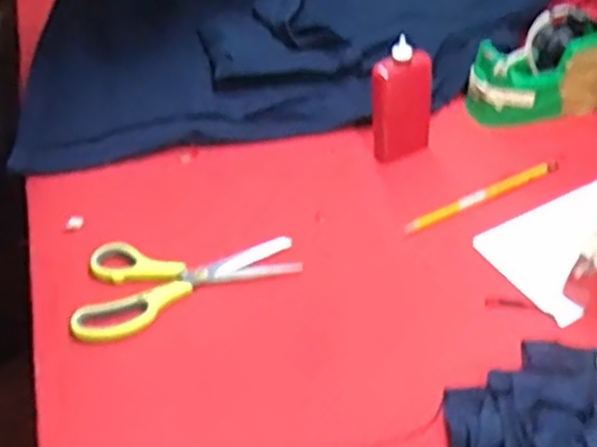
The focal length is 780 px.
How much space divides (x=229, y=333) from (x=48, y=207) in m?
0.247

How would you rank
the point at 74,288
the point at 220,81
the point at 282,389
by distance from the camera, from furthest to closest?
the point at 220,81
the point at 74,288
the point at 282,389

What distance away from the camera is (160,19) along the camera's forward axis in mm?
947

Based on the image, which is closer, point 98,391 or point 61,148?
point 98,391

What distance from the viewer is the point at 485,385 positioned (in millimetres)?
548

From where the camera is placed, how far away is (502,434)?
49.8 centimetres

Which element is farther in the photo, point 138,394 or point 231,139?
point 231,139

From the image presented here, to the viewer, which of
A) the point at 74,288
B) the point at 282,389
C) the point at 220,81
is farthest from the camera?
the point at 220,81

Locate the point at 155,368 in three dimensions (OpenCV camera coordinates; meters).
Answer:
(-0.109, 0.110, 0.596)

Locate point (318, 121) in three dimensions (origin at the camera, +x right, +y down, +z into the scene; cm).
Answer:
(2.1, -10.7, 81.4)

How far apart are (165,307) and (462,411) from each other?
0.820ft

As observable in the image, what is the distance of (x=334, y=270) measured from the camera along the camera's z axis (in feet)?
2.122

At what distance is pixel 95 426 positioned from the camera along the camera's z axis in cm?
56.1

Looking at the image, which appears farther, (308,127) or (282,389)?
(308,127)

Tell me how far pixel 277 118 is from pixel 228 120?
0.171ft

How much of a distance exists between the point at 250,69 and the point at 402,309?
1.225 feet

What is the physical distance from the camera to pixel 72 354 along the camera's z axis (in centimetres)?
61.0

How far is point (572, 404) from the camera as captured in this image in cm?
48.0

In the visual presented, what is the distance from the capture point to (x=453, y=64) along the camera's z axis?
856 mm

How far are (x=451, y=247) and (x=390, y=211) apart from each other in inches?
2.87

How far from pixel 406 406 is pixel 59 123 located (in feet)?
1.621

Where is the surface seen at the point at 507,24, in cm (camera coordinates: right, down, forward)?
(24.4, -23.2, 89.8)

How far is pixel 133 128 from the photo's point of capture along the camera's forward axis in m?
0.810
